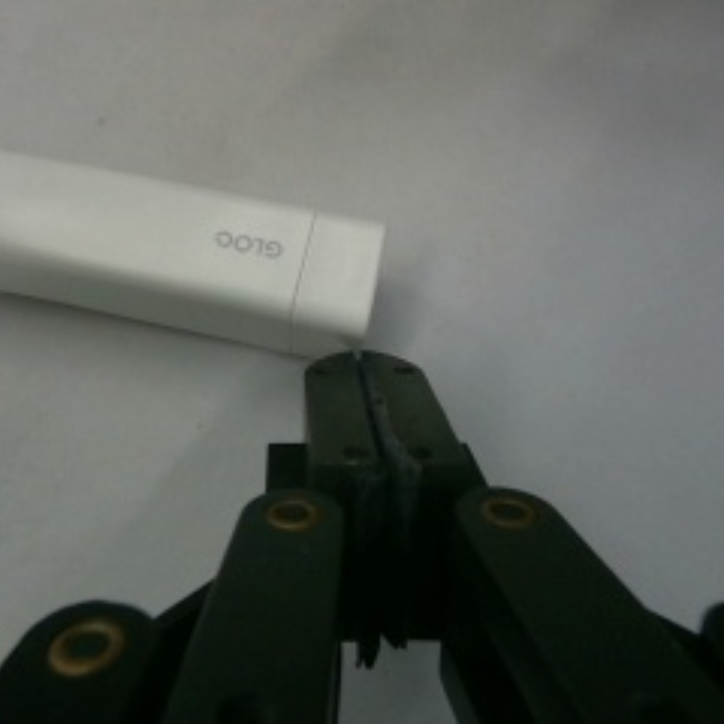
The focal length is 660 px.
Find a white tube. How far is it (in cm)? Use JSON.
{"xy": [161, 251], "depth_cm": 10.0}
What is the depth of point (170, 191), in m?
0.105
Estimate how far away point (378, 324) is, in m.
0.118
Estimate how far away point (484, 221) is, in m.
0.123
